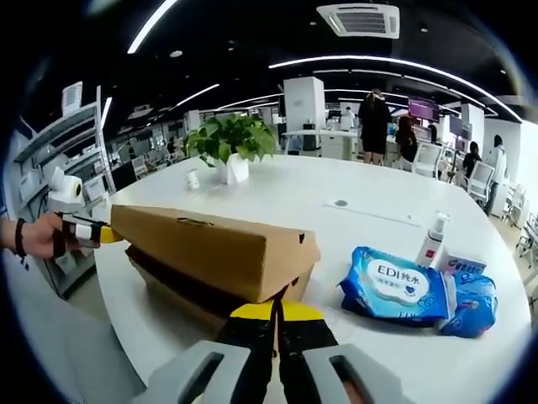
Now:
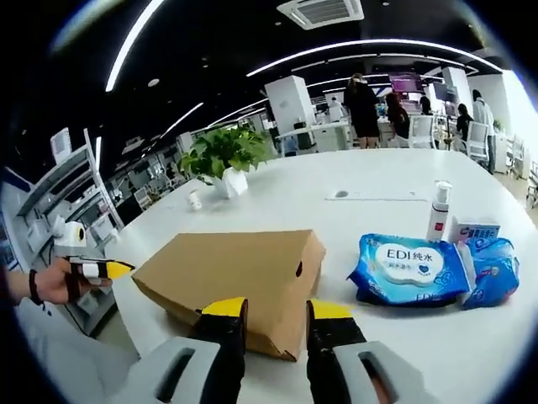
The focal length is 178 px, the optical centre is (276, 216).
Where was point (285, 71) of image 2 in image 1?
[306, 71]
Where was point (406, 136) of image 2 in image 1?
[411, 160]
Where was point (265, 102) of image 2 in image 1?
[280, 96]
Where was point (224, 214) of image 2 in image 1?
[221, 198]
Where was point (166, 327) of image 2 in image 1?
[144, 302]
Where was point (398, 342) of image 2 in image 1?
[376, 353]
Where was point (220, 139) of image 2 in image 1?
[232, 123]
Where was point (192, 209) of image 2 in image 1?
[188, 188]
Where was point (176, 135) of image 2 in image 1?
[184, 111]
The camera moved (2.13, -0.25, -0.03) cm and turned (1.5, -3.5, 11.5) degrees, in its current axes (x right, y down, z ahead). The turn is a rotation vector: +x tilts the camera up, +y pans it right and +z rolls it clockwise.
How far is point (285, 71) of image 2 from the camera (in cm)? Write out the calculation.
In image 1: (306, 71)
Lens distortion: too large to triangulate
Depth ≈ 401.7 cm
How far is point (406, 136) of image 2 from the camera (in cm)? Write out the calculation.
In image 1: (411, 160)
Lens distortion: too large to triangulate
Depth ≈ 185.4 cm
